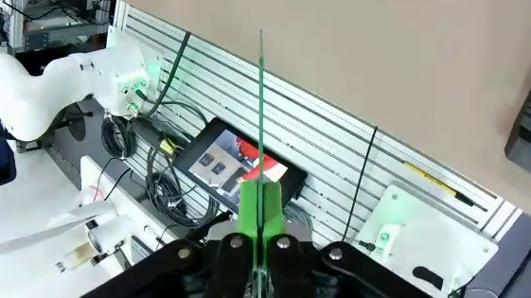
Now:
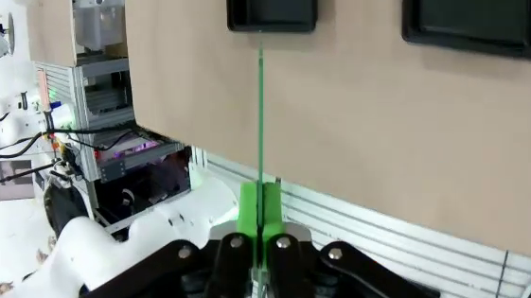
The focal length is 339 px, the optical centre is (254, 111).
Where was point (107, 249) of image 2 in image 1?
[22, 81]
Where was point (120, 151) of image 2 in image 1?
[46, 26]
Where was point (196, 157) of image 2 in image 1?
[117, 21]
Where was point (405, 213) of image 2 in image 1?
[280, 67]
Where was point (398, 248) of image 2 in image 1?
[276, 123]
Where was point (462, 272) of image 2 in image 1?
[329, 158]
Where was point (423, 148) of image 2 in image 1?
[303, 12]
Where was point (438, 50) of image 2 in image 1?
out of view
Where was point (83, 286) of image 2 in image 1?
out of view
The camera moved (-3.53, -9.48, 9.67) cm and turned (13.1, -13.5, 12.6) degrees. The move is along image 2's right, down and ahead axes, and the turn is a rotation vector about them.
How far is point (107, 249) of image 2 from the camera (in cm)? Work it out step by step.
In image 1: (22, 81)
Lens distortion: too large to triangulate
Depth ≈ 57.1 cm
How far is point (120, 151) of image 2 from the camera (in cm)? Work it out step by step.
In image 1: (46, 26)
Lens distortion: too large to triangulate
Depth ≈ 201.6 cm
